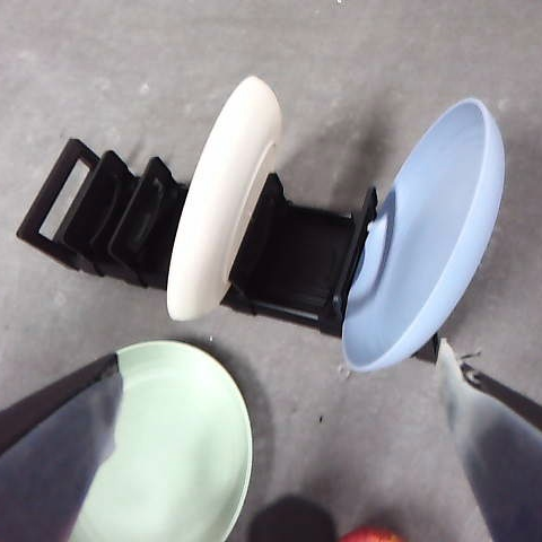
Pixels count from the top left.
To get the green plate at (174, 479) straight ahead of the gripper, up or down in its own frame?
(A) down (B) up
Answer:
(A)
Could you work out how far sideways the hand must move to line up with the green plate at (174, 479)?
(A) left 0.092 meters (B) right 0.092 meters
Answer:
(A)
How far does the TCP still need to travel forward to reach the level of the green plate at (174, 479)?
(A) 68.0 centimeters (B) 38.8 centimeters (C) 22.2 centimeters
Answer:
(C)
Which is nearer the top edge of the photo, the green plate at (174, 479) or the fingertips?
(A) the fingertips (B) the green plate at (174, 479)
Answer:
(A)
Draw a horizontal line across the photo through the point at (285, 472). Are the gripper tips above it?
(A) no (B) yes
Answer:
(B)
